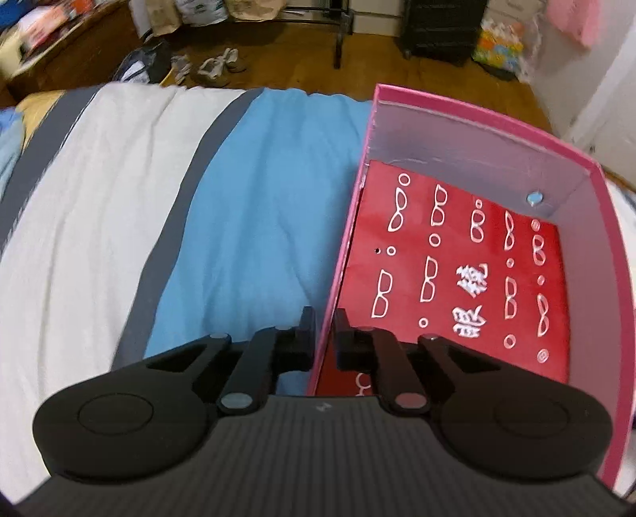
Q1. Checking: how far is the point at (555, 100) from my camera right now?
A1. Around 950 millimeters

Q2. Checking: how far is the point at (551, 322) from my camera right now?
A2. Around 181 millimeters

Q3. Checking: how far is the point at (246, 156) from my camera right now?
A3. Around 292 millimeters

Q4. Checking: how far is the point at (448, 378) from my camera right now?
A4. Around 64 millimeters

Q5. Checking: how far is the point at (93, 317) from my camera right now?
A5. Around 212 millimeters

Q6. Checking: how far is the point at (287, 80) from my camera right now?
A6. Around 1033 millimeters

